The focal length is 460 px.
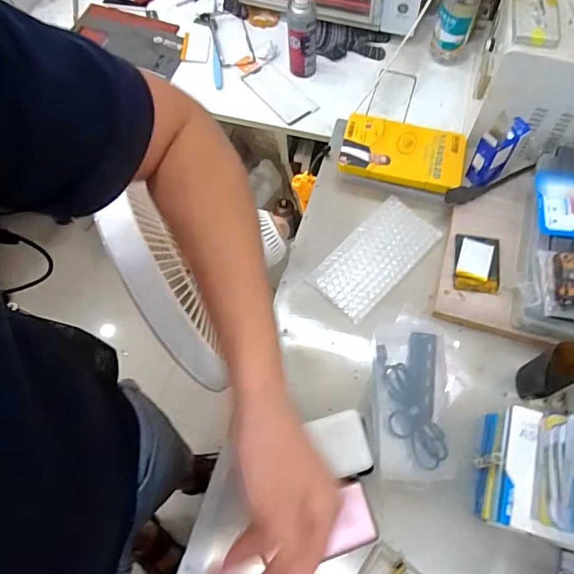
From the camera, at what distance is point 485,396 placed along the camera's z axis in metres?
0.618

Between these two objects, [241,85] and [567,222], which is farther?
[241,85]

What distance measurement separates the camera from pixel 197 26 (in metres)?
0.928

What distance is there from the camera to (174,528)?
1.260 meters

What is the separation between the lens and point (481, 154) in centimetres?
62.4

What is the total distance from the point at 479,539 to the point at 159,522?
83.3 cm

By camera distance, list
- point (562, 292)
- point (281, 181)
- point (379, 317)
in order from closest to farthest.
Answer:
1. point (562, 292)
2. point (379, 317)
3. point (281, 181)

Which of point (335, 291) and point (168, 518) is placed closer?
point (335, 291)

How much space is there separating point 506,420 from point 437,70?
687 mm

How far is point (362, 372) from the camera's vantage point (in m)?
0.603

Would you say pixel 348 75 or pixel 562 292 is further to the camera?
pixel 348 75

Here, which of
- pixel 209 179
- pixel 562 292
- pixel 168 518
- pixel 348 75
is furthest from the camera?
pixel 168 518

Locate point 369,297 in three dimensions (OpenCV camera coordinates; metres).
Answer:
(0.118, 0.013, 0.628)

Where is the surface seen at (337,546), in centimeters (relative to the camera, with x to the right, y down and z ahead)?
(5.9, 28.6, 51.3)

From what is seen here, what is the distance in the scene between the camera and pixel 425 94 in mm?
844

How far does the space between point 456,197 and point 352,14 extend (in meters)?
0.467

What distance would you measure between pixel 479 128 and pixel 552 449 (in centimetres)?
50.4

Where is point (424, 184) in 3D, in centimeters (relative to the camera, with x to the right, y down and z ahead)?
(21.3, -15.7, 67.7)

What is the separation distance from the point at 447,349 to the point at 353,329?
13.0 centimetres

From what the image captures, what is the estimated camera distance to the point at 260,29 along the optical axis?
92.2cm

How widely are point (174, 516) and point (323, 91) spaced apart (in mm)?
1126

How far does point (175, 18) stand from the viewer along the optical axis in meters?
0.950

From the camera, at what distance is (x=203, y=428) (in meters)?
1.352
